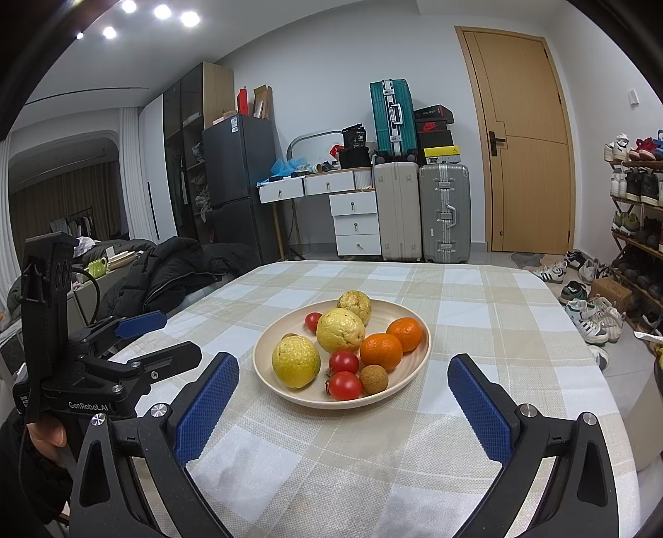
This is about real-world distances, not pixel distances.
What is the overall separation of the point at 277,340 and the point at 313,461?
17.7 centimetres

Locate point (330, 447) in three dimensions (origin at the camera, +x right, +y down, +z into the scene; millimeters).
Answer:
(-11, 138, 186)

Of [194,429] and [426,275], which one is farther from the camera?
[426,275]

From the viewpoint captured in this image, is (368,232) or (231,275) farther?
(368,232)

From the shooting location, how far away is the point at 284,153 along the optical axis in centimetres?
227.5

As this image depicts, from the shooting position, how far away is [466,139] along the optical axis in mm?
1778

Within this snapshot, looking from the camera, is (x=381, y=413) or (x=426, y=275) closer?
(x=381, y=413)

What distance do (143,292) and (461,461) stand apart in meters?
0.92

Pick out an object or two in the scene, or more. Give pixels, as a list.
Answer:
- cream plate (414, 366)

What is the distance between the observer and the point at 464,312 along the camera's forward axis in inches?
14.45

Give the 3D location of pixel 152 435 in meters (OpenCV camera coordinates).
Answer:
(-0.056, 0.044, 0.049)

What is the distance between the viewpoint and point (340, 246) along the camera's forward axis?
2.06 meters

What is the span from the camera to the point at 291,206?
96.28 inches

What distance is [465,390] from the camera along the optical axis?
0.09 metres

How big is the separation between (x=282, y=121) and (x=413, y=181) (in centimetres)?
153.4

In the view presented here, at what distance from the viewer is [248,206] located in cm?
212.0

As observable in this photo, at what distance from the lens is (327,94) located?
6.240 feet

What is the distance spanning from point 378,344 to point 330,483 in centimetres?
14.7
